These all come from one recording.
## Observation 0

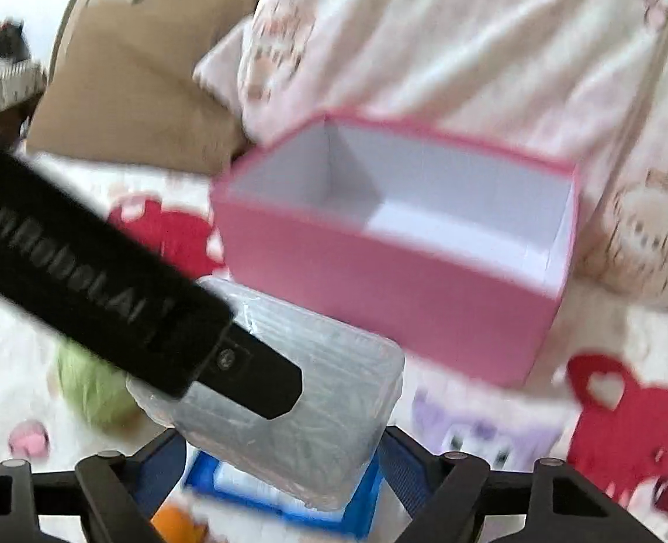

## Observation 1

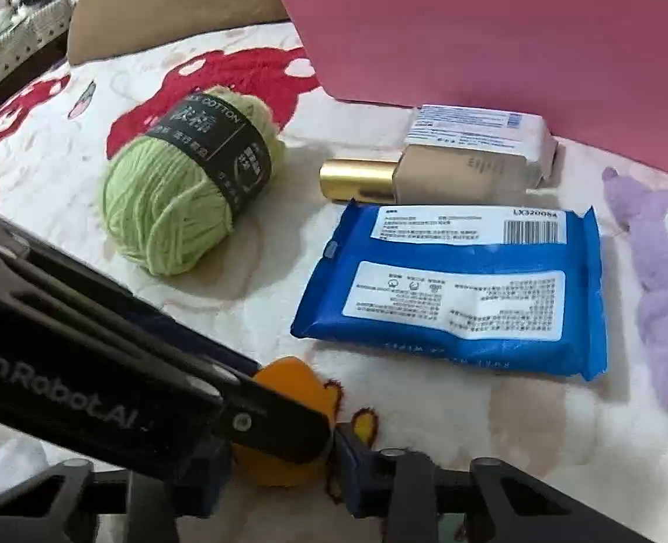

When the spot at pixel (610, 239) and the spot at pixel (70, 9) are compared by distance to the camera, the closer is the spot at pixel (610, 239).
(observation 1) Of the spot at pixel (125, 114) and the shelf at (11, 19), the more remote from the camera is the shelf at (11, 19).
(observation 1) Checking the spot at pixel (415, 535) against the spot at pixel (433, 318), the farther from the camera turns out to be the spot at pixel (433, 318).
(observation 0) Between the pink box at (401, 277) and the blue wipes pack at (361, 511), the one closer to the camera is the blue wipes pack.
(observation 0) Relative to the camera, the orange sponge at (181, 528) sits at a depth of 21.0cm.
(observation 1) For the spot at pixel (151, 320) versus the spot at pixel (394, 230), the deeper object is the spot at pixel (394, 230).
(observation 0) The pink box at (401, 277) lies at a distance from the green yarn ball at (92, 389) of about 22.4cm.
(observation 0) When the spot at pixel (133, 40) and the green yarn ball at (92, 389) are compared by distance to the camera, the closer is the green yarn ball at (92, 389).
